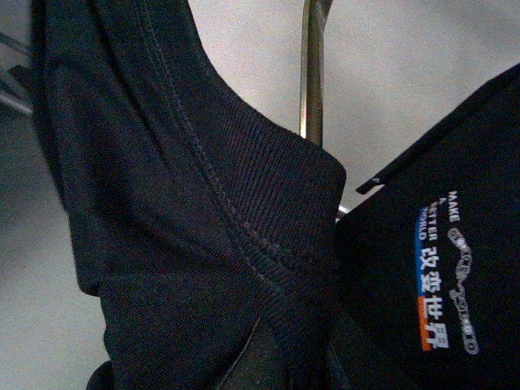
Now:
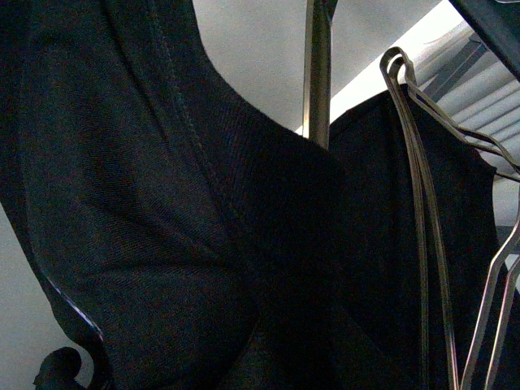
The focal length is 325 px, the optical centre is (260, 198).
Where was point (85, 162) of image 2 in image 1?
moved
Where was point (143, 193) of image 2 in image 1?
moved
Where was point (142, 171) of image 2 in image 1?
moved
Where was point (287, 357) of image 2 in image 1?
on the gripper
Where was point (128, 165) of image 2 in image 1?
moved
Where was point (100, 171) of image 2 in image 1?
moved
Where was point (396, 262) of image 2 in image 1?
out of view
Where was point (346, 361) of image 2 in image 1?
on the gripper
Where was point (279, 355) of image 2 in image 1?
on the gripper
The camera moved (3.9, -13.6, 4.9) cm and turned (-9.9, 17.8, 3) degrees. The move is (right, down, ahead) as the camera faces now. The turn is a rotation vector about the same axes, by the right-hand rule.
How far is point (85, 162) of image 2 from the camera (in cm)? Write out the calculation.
Same point in image 1: it moved, so can't triangulate
Depth ≈ 10.4 cm
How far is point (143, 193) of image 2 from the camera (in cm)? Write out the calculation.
Same point in image 1: it moved, so can't triangulate
Depth ≈ 9.8 cm
